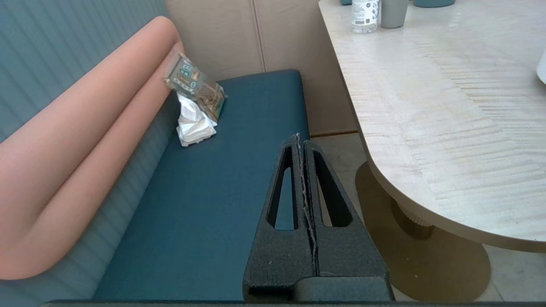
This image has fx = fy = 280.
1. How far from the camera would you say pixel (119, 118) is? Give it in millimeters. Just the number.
730
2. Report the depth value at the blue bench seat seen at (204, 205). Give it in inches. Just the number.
29.9
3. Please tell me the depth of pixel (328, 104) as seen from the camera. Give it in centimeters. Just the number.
155.7
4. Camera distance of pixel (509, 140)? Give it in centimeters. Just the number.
38.0
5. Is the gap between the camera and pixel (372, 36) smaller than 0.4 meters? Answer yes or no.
No.
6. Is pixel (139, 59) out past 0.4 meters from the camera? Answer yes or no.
Yes.
